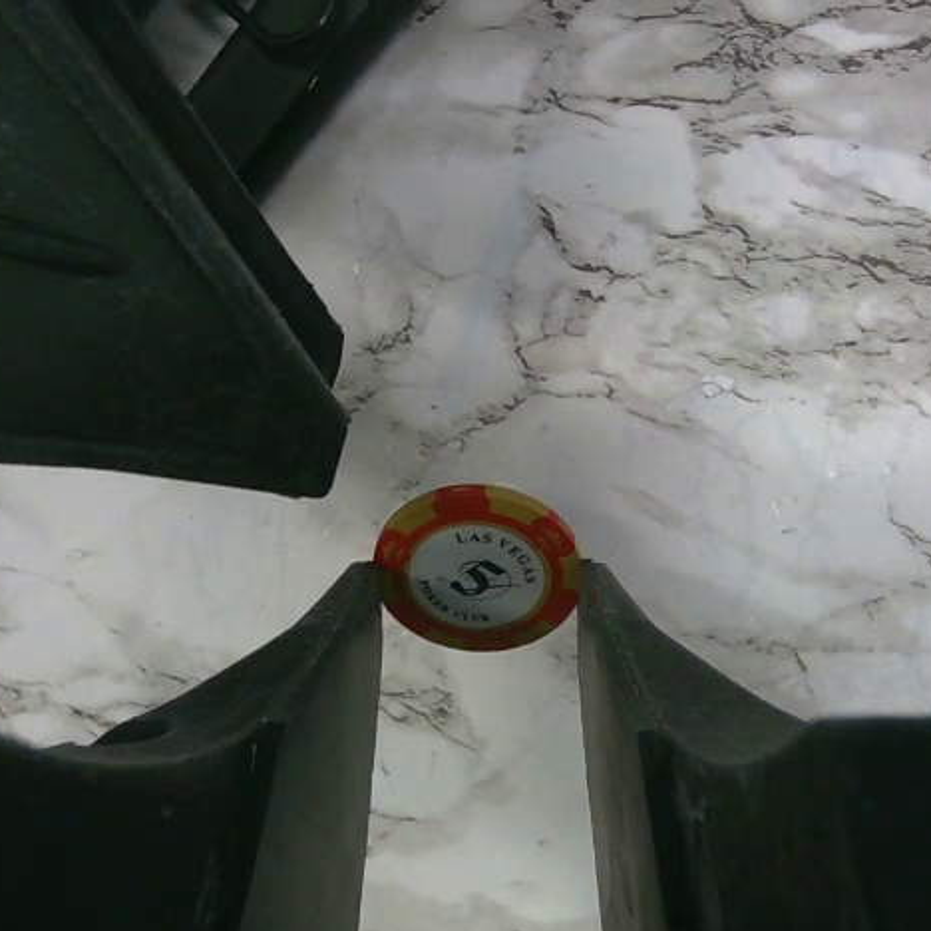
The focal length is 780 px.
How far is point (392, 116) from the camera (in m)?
0.202
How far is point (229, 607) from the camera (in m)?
0.224
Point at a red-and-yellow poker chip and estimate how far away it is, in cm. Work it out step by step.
Position in the image: (478, 561)
Opposite edges: (380, 567), (579, 567)
Size in the image = 579 − 380 = 199 px
Physical size ≈ 3.7 cm
Depth = focal length × physical size ÷ size in the image = 780 × 3.7 ÷ 199 = 14.5 cm
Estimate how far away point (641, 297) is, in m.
0.190
